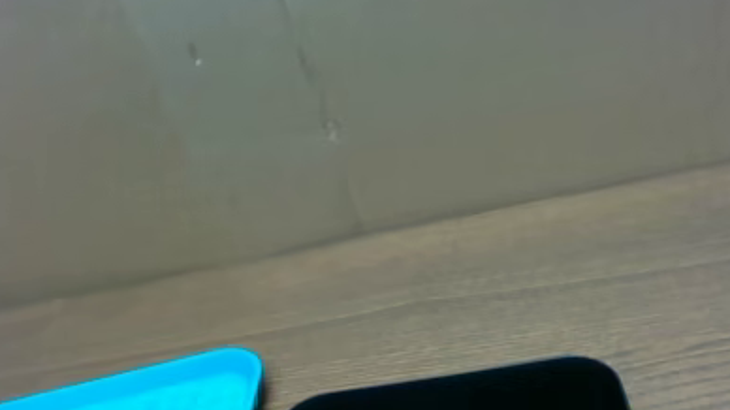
Of point x=70, y=271 and point x=516, y=47, the one in front from the camera's view is point x=516, y=47.
In the real scene, point x=49, y=93 and point x=70, y=271 are separated by 22.4 cm, point to point.
From the viewpoint of this photo, point x=236, y=2 is 58.0 cm away.
Between point x=586, y=128 and point x=32, y=397, the greater distance from the camera belongs to point x=586, y=128.
As far as I can tell, point x=162, y=17 is 59.3 cm from the camera.
In this image, the depth of point x=49, y=93 is roughly 64.4 cm.
The estimated distance from point x=586, y=128 to point x=516, y=47 is 10.3 cm.
